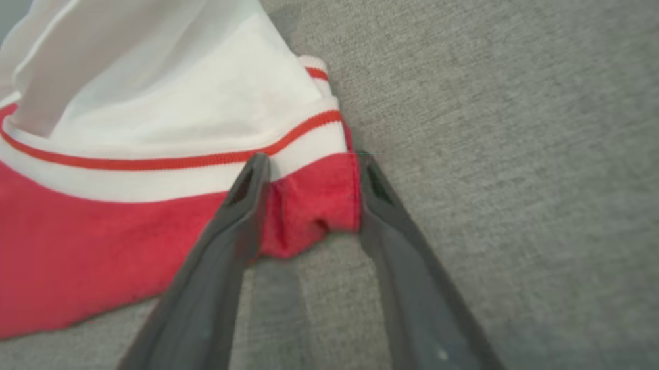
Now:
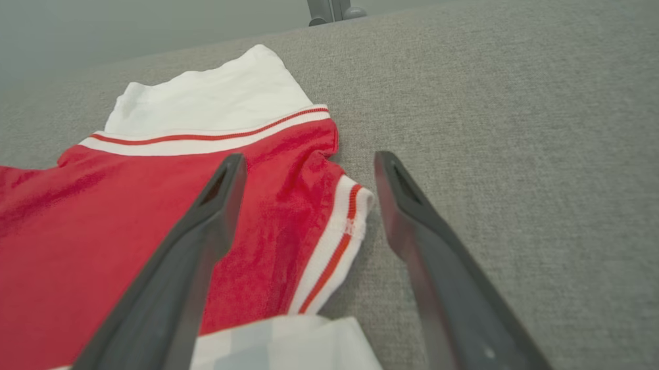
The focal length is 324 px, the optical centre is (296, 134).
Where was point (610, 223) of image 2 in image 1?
out of view
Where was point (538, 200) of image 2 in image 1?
out of view
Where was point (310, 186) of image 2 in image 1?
moved
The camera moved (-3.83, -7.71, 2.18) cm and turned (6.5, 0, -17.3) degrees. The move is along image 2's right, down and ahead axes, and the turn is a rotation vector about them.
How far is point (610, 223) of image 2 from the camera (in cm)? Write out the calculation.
Same point in image 1: out of view, so can't triangulate
Depth ≈ 11.4 cm
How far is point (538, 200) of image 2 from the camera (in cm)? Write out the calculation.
Same point in image 1: out of view, so can't triangulate
Depth ≈ 12.6 cm
